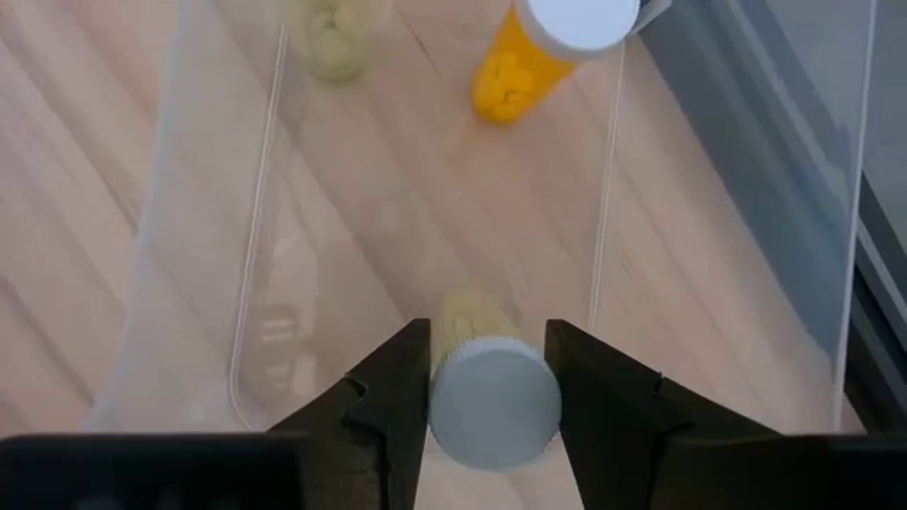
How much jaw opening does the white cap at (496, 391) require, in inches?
1.0 inches.

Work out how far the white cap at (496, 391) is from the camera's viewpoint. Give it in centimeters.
8.7 centimeters.

